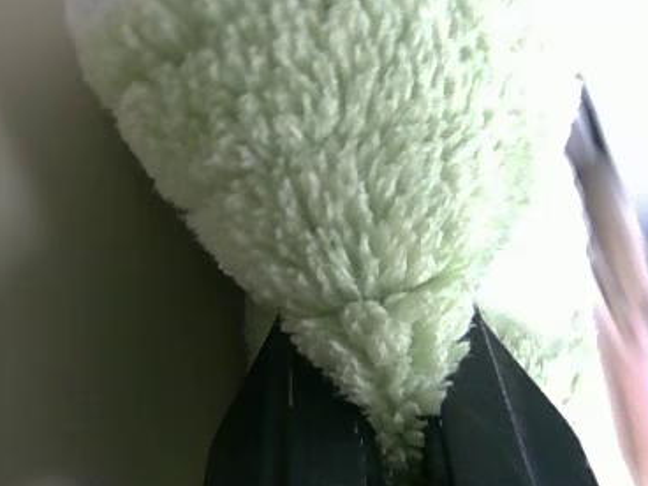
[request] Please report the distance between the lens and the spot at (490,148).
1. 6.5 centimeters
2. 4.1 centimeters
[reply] 1.
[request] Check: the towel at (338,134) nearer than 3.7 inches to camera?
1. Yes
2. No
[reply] 1.
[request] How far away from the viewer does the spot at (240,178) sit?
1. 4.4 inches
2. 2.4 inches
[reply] 2.
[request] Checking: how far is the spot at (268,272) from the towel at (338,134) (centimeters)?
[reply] 1.4 centimeters
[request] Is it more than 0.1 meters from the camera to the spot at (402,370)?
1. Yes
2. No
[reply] 2.
